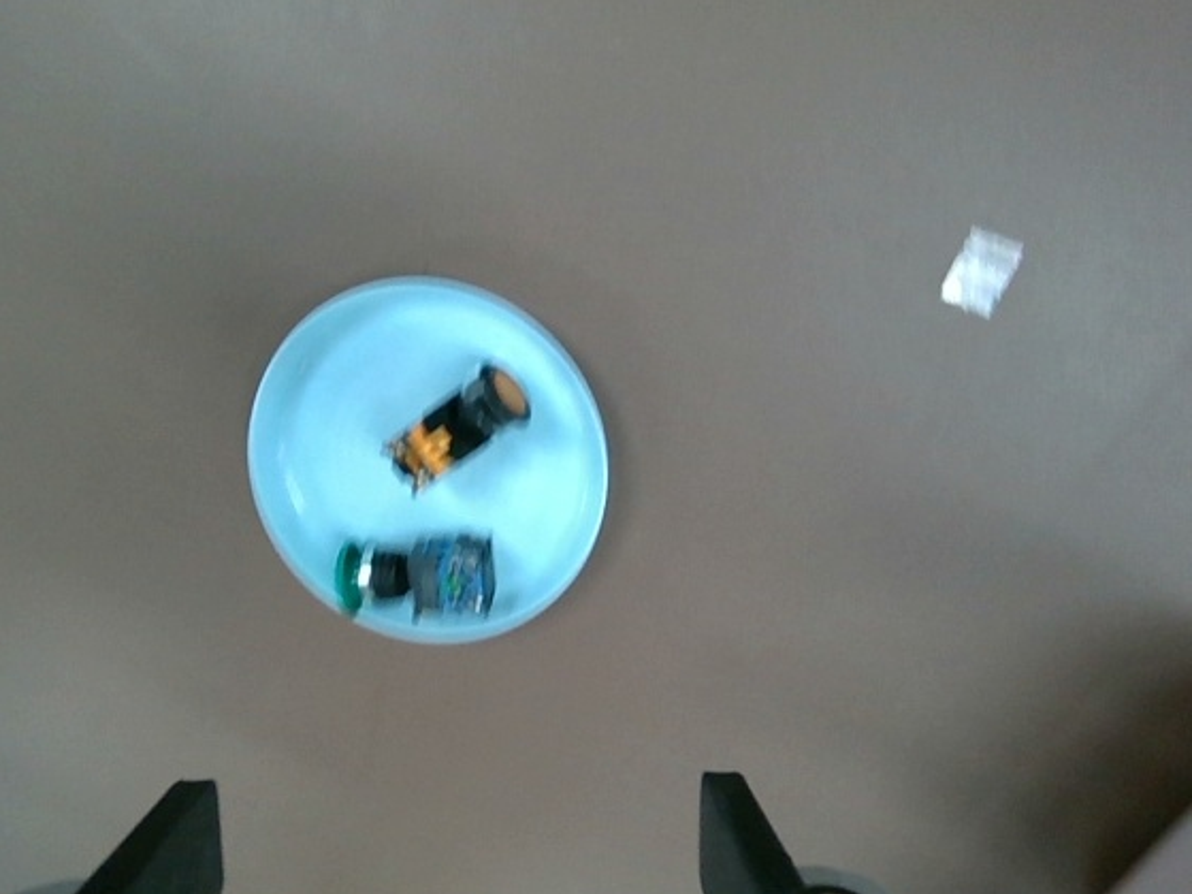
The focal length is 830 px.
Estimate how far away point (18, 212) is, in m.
0.431
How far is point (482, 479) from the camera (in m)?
0.427
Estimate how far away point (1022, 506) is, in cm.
38.5
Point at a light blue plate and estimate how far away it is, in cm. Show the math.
Pixel: (393, 344)
Opposite edges: (248, 460), (606, 460)
Span in pixels = 606 − 248 = 358 px
Real span ≈ 18.6 cm
Depth = focal length × real span ÷ span in pixels = 830 × 18.6 ÷ 358 = 43.1 cm
